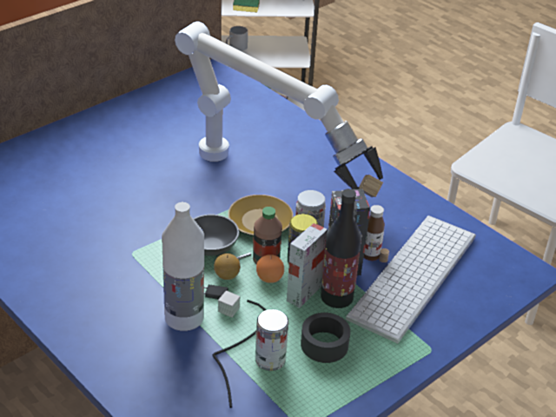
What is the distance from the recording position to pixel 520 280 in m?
2.319

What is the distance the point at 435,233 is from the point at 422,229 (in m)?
0.033

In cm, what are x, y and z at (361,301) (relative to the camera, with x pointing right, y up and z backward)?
(19.0, -21.1, -221.3)

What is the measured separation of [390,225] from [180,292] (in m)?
0.640

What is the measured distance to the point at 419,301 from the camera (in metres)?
2.220

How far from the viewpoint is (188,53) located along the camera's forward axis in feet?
8.105

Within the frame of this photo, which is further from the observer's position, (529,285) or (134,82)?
(134,82)

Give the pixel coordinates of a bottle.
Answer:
[341, 255]

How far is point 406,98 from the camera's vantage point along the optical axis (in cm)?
446.2

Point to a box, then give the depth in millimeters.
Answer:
(306, 265), 2139 millimeters

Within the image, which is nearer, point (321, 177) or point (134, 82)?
point (321, 177)

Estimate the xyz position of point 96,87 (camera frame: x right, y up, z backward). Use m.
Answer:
(-0.517, 0.346, -2.791)

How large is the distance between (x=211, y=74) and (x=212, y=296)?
2.035ft

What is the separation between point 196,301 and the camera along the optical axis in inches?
82.62

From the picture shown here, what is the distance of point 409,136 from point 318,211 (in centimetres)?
198.6

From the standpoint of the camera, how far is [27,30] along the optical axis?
253.3cm

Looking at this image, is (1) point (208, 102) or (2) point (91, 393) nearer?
(2) point (91, 393)

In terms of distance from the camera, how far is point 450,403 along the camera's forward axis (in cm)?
306.7

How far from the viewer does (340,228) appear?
208.9 cm
